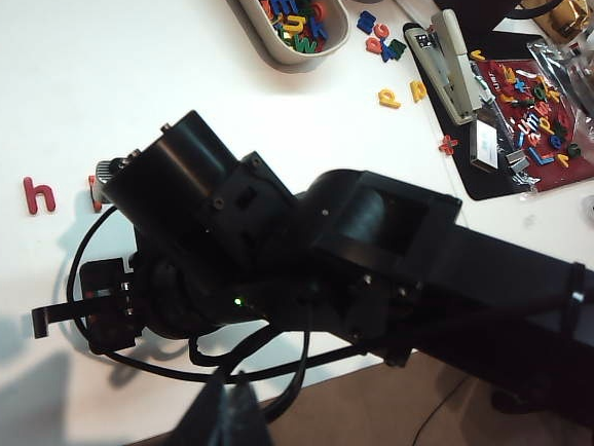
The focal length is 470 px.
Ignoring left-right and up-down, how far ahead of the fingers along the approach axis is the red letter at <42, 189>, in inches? I'd say 11.3 in.
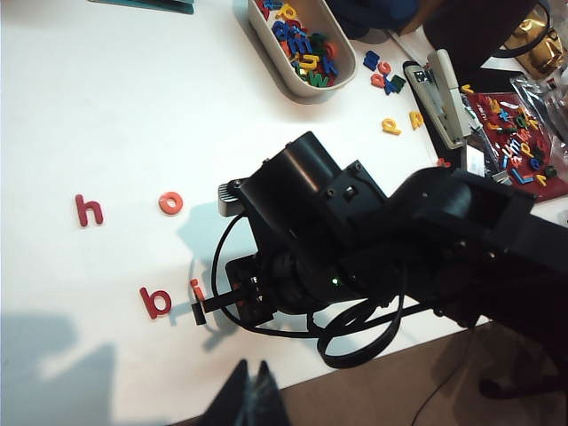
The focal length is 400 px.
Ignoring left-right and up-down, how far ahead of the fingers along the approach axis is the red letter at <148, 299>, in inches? I'd say 9.3 in.
